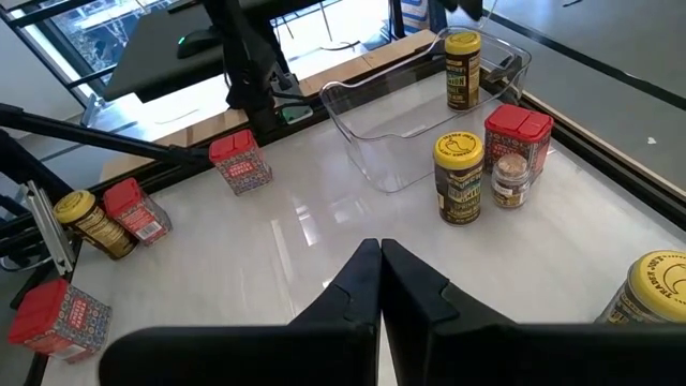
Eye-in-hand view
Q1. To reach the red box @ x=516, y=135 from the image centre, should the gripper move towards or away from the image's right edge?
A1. towards

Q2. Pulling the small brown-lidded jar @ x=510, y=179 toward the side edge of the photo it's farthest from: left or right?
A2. left

